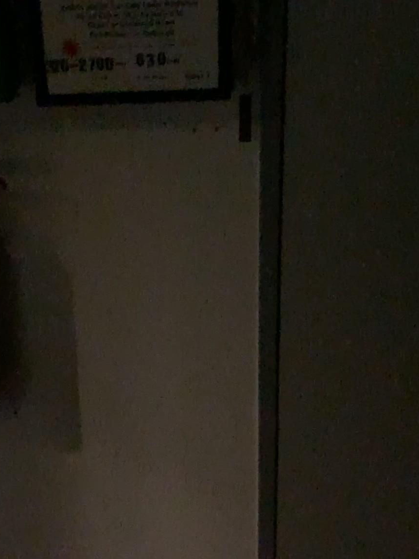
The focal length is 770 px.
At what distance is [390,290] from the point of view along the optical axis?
4.70 ft

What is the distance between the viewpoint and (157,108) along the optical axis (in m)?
1.27

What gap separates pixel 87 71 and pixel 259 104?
284 mm

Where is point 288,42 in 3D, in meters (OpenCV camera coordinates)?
(0.13, -0.38, 1.23)

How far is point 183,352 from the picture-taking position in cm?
148

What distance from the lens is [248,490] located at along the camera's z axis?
163cm

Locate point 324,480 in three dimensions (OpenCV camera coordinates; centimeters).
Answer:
(23, 40, 162)

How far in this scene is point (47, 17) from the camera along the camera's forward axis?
3.69ft

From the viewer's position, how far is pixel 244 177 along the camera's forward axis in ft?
4.35

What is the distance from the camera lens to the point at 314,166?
132 cm

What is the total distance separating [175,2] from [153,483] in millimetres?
959

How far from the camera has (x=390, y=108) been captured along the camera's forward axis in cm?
128

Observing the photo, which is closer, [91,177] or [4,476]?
[91,177]

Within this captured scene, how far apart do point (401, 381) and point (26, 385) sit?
0.72 meters

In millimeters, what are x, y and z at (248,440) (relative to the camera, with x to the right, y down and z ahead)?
(75, 314, 1570)

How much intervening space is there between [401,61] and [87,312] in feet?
2.30

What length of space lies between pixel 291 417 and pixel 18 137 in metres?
0.75

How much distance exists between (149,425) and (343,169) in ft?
2.05

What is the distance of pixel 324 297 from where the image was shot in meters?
1.43
